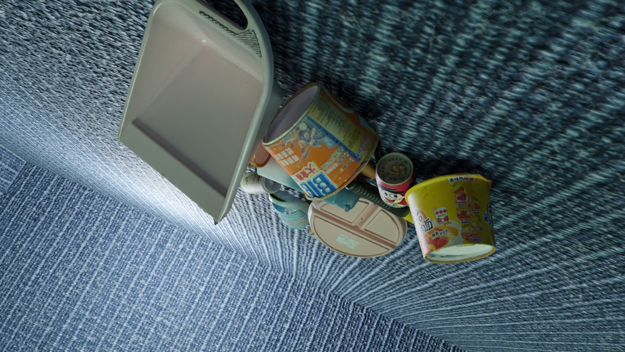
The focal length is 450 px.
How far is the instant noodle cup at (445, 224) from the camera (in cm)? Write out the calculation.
Endpoints: (412, 218), (491, 218)
Physical span ≈ 12.6 cm
Apparent span = 491 - 412 = 79 px
Distance from the camera = focal length · physical span / apparent span = 450 · 12.6 / 79 = 71.8 cm
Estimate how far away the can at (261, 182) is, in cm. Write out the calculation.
Endpoints: (243, 176), (276, 192)
Physical span ≈ 9.2 cm
Apparent span = √((276 - 243)² + (192 - 176)²) = 37 px
Distance from the camera = focal length · physical span / apparent span = 450 · 9.2 / 37 = 111.9 cm
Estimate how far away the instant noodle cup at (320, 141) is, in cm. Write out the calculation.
Endpoints: (279, 109), (357, 176)
Physical span ≈ 14.9 cm
Apparent span = √((357 - 279)² + (176 - 109)²) = 103 px
Distance from the camera = focal length · physical span / apparent span = 450 · 14.9 / 103 = 65.1 cm
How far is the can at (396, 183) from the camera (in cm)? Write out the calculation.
Endpoints: (394, 152), (394, 207)
Physical span ≈ 9.4 cm
Apparent span = 207 - 152 = 55 px
Distance from the camera = focal length · physical span / apparent span = 450 · 9.4 / 55 = 76.9 cm
